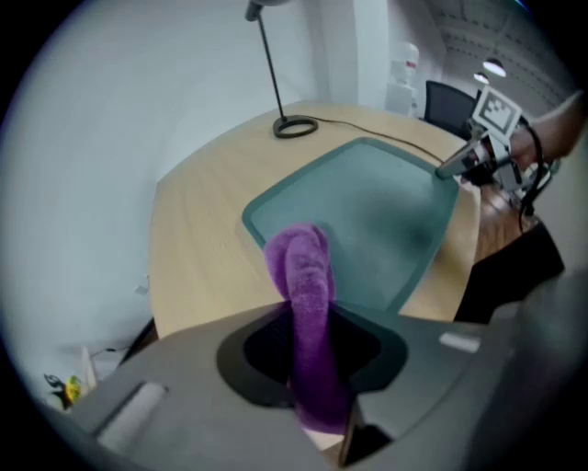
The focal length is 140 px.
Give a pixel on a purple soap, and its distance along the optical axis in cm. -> Purple soap not visible
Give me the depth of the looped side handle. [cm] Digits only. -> Not in the image
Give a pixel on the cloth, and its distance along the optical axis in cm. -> <302, 275>, 10.3cm
